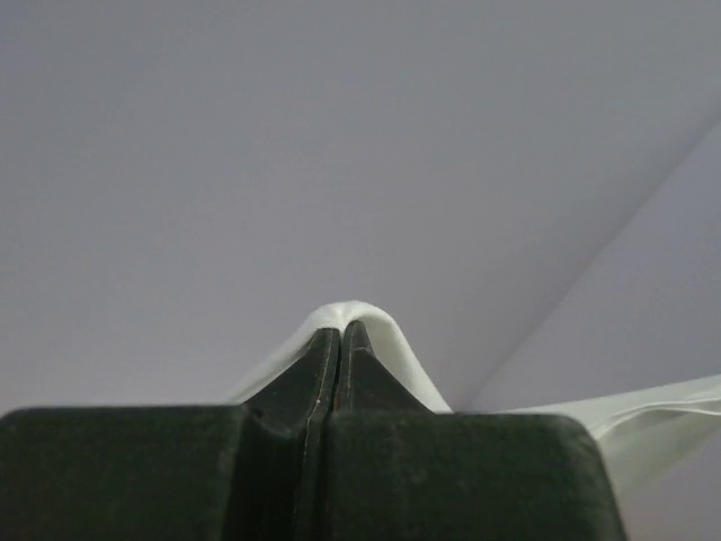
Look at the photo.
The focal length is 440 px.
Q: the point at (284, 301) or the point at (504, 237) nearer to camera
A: point at (284, 301)
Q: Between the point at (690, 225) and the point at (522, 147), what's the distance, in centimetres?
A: 39.0
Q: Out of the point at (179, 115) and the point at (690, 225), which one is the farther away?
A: point at (690, 225)
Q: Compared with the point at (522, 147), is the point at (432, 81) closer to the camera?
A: Yes.
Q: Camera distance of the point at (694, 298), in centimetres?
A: 72.3
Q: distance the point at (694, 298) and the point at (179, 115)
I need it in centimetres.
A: 80.6
